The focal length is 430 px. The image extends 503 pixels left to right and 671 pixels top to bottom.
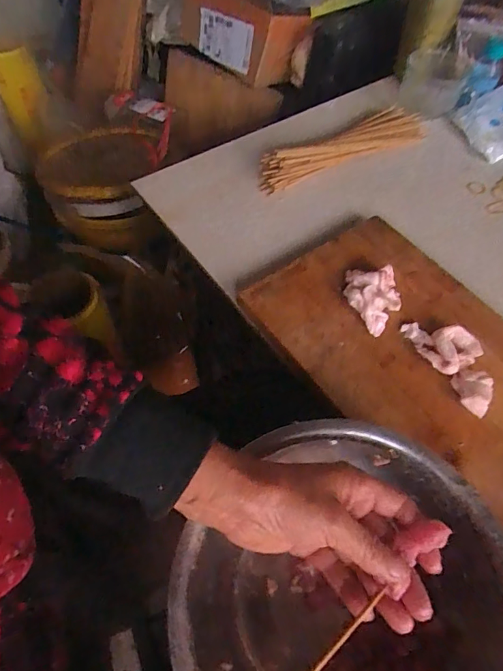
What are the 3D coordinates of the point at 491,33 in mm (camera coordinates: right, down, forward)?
(332, -418, 600)

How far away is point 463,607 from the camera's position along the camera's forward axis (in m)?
0.319

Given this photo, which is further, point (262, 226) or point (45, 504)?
point (262, 226)

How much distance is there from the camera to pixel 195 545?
0.964 ft

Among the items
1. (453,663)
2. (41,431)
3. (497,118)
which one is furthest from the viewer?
(497,118)

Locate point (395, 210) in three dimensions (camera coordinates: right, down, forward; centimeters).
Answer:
(18.7, -16.2, 56.0)

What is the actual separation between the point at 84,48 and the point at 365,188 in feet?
2.388

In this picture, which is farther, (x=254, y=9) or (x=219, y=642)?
(x=254, y=9)

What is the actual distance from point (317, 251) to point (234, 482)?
1.001 feet

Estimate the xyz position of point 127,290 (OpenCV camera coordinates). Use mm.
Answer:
(-209, -77, 732)

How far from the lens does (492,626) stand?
0.997ft

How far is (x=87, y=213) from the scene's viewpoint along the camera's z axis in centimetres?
73.9

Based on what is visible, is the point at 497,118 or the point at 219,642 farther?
the point at 497,118

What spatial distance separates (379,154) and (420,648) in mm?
549

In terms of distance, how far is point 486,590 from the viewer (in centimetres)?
31.5

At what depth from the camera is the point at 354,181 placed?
56.7 centimetres

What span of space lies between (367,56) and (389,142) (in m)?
0.185

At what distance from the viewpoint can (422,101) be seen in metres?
0.610

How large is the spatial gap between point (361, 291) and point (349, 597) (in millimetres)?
268

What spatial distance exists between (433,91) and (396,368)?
0.432 meters

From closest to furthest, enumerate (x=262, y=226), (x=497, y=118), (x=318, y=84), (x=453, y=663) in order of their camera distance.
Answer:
(x=453, y=663) < (x=262, y=226) < (x=497, y=118) < (x=318, y=84)

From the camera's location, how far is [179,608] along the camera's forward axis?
273 mm

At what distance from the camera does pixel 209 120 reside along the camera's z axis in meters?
0.848
